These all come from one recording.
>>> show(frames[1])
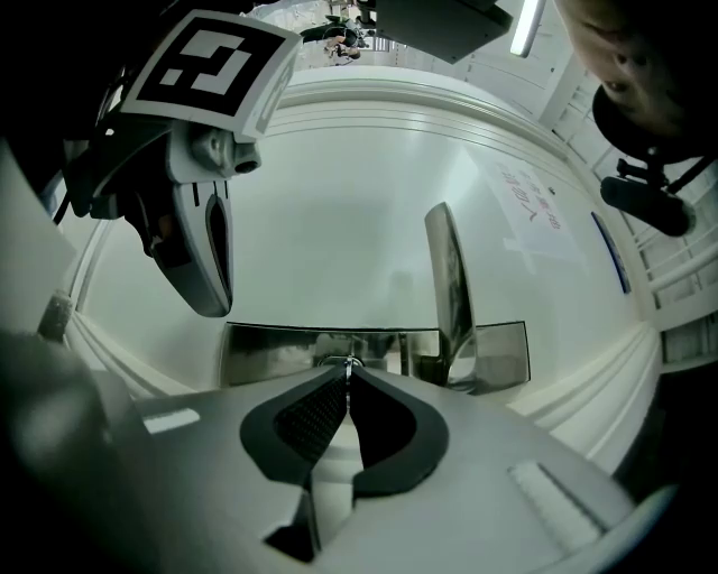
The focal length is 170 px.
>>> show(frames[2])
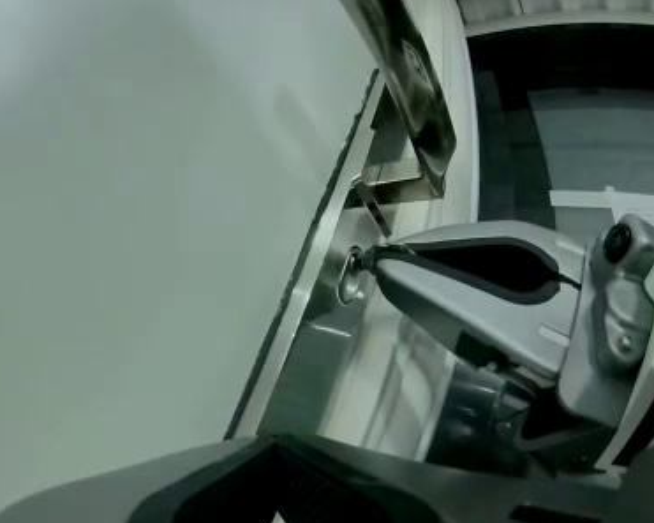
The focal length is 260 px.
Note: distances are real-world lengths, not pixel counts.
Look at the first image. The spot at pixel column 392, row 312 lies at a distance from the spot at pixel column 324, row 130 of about 41.8 centimeters.
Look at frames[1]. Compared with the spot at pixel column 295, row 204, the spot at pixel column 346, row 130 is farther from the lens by 8.7 centimeters.
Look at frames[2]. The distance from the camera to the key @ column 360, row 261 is 17.5 centimeters.
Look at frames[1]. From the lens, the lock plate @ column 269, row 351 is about 14.1 centimeters away.
